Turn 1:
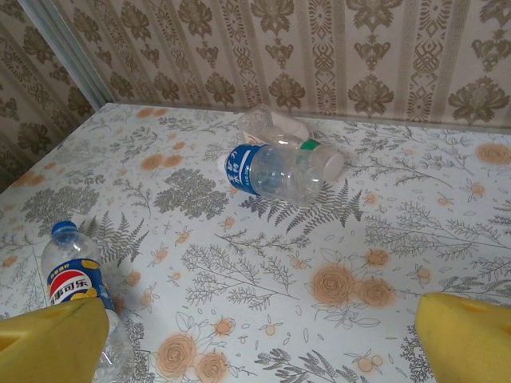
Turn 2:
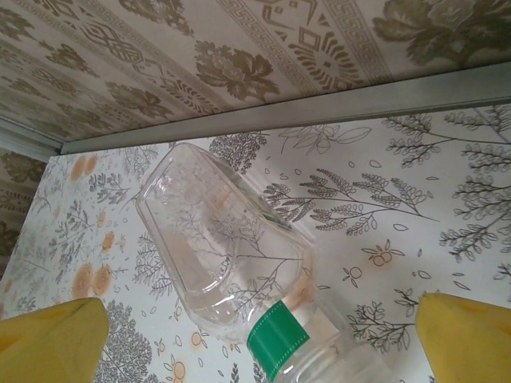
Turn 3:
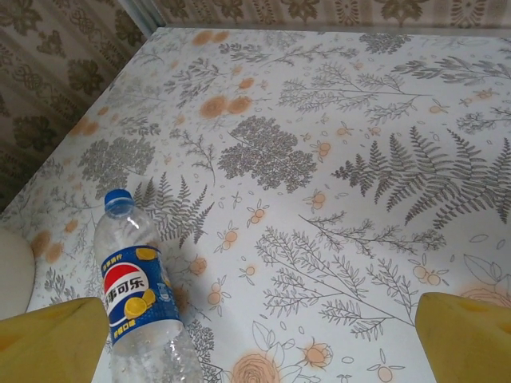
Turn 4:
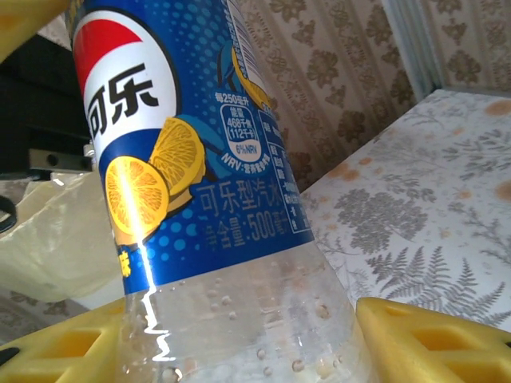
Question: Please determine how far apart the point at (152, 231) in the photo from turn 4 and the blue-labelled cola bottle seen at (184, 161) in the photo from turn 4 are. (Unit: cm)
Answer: 1.7

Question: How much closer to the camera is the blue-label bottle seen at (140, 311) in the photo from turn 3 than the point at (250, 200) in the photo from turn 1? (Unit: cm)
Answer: 18.0

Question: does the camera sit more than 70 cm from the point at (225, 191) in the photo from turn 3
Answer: No

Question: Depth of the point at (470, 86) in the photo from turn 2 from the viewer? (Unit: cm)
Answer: 16.0

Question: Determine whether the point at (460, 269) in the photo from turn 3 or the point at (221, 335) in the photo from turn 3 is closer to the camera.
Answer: point at (460, 269) in the photo from turn 3

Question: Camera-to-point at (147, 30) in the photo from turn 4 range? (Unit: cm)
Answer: 7.3

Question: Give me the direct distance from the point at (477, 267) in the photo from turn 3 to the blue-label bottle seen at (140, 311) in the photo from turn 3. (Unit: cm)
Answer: 25.6

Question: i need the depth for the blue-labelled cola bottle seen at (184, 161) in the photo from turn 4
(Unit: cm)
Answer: 6.8

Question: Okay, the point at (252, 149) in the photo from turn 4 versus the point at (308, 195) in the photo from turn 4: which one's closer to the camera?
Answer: point at (252, 149) in the photo from turn 4

